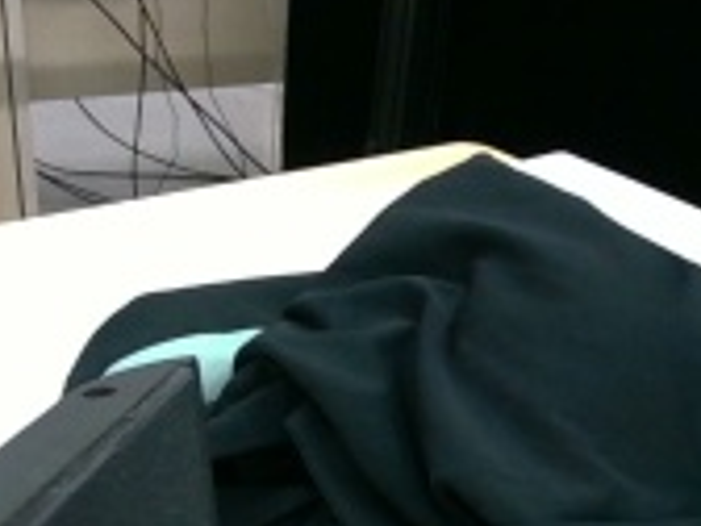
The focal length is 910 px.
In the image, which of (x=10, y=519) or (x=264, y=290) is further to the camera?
(x=264, y=290)

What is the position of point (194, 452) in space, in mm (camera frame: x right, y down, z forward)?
(-14, 18, 89)

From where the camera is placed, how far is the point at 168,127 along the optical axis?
221.4 centimetres

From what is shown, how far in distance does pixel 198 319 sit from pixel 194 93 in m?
1.832

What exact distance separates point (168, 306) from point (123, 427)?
27.6cm

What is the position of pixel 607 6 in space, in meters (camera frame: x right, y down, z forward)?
(0.357, -0.359, 1.245)

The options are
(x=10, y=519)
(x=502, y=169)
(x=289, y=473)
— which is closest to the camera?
(x=10, y=519)

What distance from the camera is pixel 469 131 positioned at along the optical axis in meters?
1.482

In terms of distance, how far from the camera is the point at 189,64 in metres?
1.903

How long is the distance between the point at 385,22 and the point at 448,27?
10.0cm

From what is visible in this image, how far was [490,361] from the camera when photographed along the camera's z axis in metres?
0.263

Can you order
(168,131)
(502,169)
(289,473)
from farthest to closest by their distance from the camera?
(168,131) > (502,169) > (289,473)

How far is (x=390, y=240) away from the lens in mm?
326

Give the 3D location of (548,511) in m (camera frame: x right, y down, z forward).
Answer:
(0.049, 0.062, 0.220)

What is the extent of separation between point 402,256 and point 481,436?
0.094 m

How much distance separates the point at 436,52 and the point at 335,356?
1274mm

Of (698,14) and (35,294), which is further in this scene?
(698,14)

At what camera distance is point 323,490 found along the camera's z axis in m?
0.256

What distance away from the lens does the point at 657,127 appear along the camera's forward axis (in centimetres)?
122.1

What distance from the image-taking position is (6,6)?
166.6 cm

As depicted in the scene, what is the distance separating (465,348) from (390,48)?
1.272m

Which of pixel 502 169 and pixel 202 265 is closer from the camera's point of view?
pixel 502 169

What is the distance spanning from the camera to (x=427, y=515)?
0.794 feet
